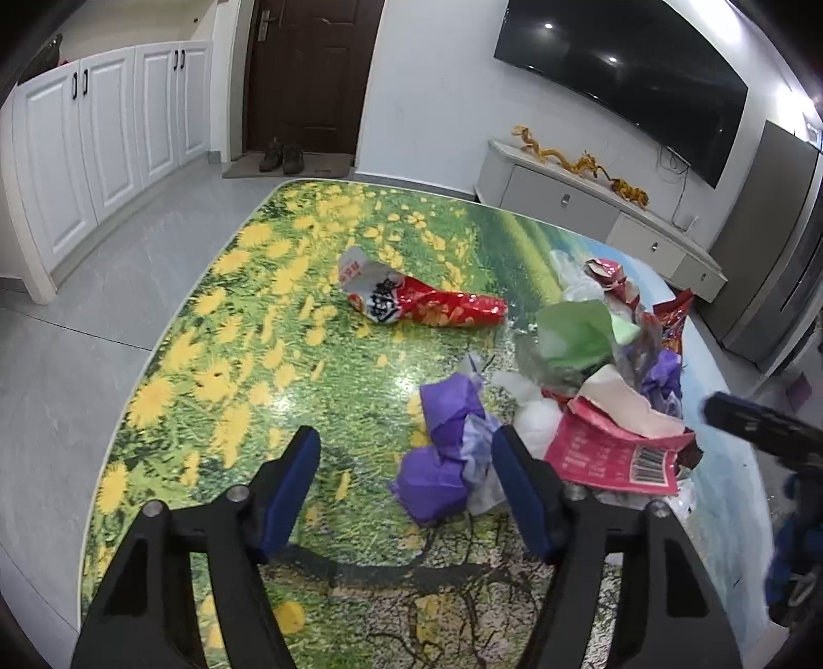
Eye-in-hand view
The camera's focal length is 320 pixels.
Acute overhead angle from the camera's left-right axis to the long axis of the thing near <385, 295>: 4 degrees
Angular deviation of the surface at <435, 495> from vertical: 39 degrees
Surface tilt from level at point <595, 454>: 43 degrees
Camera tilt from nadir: 44 degrees
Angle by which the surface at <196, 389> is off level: 0 degrees
